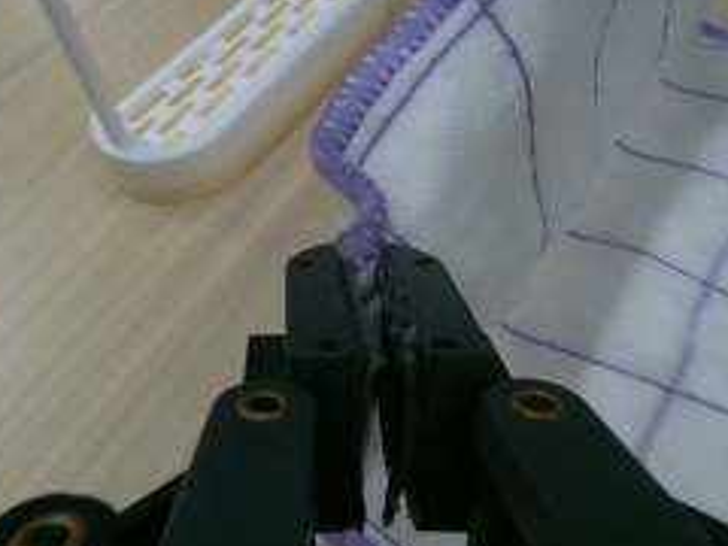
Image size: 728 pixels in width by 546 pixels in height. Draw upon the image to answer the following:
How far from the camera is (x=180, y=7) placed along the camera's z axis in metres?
0.348

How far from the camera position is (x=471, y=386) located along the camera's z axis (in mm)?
76

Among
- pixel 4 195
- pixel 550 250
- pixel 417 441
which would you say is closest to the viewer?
pixel 417 441

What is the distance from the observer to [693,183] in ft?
0.800

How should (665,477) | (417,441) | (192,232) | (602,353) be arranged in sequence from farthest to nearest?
(192,232), (602,353), (665,477), (417,441)

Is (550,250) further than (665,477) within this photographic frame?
Yes

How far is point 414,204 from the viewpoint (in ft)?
0.368

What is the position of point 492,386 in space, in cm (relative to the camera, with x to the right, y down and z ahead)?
(1.4, 1.2, 7.3)

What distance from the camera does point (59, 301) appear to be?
0.239m

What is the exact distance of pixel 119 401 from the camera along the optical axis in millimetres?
213

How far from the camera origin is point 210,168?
25.4 centimetres

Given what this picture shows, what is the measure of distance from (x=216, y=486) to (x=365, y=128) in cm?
7.4

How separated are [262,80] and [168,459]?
15.1 cm

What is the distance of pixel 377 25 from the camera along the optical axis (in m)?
0.306

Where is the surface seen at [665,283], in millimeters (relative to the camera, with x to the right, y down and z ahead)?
(97, 3, 221)

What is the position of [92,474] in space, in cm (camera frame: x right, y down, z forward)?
(-8.4, 6.3, 19.9)

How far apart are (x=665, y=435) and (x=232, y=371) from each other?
0.428 ft

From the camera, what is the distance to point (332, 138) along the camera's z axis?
11.4 centimetres

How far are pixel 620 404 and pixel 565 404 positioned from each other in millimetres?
142

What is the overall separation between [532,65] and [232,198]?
14.3cm

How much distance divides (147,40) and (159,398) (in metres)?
0.208

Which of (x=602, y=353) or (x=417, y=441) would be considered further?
(x=602, y=353)

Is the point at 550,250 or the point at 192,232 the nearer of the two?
the point at 550,250
